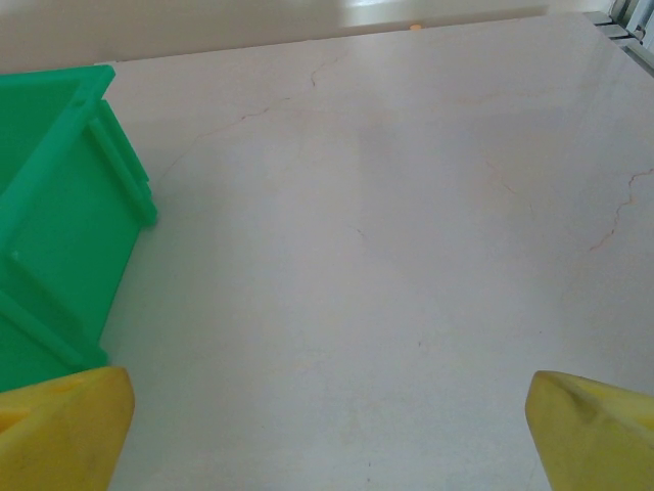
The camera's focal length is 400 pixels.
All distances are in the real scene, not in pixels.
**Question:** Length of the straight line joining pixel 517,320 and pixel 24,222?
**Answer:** 19.3 cm.

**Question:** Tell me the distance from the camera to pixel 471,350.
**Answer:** 16.7 cm.

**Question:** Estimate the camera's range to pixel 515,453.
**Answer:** 14.1 cm.

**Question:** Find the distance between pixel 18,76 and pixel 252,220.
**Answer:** 13.4 cm.

